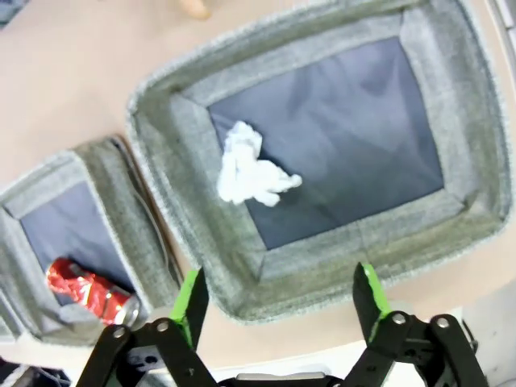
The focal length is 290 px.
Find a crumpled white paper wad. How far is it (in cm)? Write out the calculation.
Pixel: (250, 168)
Endpoints: (224, 149), (276, 204)
Span in pixels = √((276 - 224)² + (204 - 149)²) = 76 px
Physical span ≈ 7.3 cm
Depth = focal length × physical span / span in pixels = 290 × 7.3 / 76 = 27.9 cm
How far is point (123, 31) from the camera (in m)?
0.259
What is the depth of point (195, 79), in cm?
24.5
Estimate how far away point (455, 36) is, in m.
0.187
